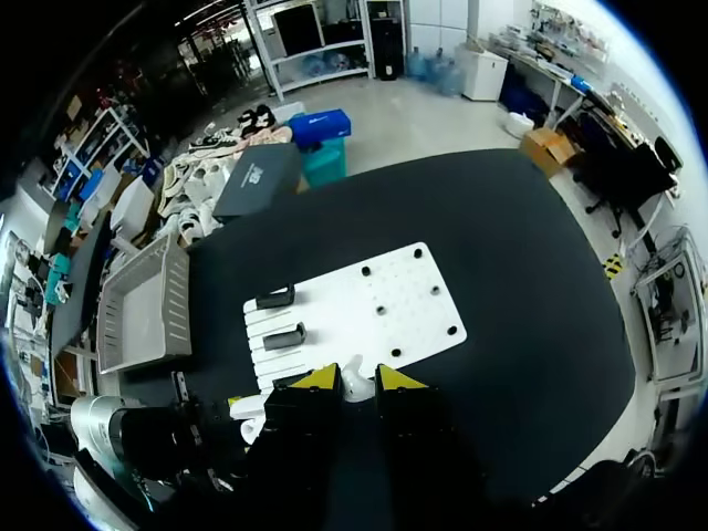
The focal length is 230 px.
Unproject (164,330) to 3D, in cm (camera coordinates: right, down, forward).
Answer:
(-30.4, 8.2, 26.4)

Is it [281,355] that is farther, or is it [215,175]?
[215,175]

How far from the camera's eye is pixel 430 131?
1578 mm

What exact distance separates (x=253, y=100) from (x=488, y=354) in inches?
145.62

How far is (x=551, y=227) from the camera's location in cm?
33.5

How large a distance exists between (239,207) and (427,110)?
6.662ft

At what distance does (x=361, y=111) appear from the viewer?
5.872ft

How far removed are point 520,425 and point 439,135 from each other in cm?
194.3

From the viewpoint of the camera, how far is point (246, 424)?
0.145m

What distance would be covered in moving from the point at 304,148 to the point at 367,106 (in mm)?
1208

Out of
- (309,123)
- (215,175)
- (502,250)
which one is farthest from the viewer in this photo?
(309,123)

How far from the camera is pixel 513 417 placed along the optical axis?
0.777ft

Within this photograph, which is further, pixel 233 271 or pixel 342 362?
pixel 233 271

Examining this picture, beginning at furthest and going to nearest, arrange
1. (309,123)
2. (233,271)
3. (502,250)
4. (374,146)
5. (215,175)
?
1. (374,146)
2. (309,123)
3. (215,175)
4. (233,271)
5. (502,250)

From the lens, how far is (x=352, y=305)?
1.046ft

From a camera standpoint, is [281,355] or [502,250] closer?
[281,355]

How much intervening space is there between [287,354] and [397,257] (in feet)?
0.695

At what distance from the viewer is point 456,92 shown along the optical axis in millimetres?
1749

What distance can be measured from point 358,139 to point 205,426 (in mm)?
1896

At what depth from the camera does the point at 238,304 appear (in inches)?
13.69

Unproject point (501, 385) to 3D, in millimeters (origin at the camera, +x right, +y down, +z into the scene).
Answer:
(200, 151, 258)

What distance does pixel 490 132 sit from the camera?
153.9 centimetres

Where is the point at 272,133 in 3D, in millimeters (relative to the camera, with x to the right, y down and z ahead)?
(-377, -634, 830)
